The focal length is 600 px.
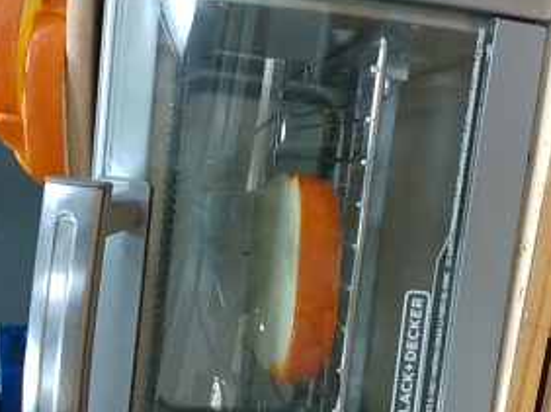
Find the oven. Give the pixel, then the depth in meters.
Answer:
[446, 174], 0.254 meters

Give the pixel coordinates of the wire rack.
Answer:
[374, 123]

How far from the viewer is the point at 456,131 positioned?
9.92 inches

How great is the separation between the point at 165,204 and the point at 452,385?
0.150 m

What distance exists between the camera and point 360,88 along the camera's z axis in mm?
258

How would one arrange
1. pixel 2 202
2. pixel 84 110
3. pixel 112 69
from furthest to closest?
pixel 2 202 → pixel 84 110 → pixel 112 69

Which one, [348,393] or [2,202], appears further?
[2,202]

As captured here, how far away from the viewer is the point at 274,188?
0.302m

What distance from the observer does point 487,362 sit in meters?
0.257

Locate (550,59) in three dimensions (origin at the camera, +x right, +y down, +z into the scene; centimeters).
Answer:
(11.2, -6.0, 24.5)

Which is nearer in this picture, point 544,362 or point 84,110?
point 544,362

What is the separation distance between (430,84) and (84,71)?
0.542 feet

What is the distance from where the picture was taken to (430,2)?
23.9 cm

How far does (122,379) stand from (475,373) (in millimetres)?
152

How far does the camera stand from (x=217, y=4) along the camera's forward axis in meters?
0.244

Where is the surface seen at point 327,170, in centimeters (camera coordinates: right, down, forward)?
(2.4, -1.6, 27.9)

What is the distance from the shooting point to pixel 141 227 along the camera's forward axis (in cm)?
24.8

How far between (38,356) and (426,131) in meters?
0.173

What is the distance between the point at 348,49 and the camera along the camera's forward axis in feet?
0.829
